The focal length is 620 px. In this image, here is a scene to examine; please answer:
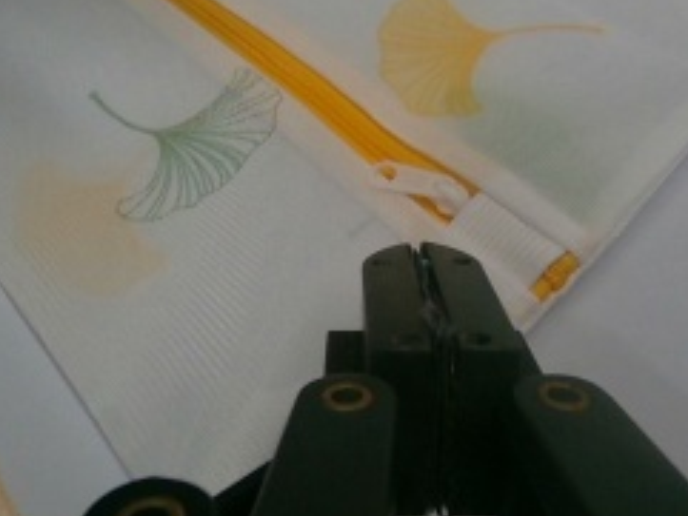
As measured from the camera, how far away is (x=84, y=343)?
14.7 cm

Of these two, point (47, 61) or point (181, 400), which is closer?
point (181, 400)

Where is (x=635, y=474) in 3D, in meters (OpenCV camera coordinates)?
(0.025, 0.018, 0.051)

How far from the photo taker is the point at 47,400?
0.141 meters

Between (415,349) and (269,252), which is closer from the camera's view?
(415,349)

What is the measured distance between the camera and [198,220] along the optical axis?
157mm

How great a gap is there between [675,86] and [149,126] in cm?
14.0

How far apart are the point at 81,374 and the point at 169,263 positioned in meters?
0.032

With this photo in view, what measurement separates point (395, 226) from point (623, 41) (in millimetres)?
84

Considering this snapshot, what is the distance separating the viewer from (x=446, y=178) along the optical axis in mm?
150

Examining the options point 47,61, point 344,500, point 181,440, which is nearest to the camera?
point 344,500

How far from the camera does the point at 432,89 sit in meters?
0.166

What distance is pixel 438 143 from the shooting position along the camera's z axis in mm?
157

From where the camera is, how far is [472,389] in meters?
0.064

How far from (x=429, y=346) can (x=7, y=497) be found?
115mm

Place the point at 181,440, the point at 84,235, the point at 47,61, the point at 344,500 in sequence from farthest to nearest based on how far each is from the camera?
1. the point at 47,61
2. the point at 84,235
3. the point at 181,440
4. the point at 344,500

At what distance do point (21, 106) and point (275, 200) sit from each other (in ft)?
0.294

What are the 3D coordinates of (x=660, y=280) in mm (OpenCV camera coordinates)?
(70, 5, 134)

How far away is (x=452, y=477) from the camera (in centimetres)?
6.8

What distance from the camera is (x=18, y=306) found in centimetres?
15.4

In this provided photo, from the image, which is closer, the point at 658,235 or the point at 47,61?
the point at 658,235

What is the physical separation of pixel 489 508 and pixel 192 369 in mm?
86

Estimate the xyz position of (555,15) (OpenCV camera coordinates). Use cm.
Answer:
(6.0, -6.9, 17.3)
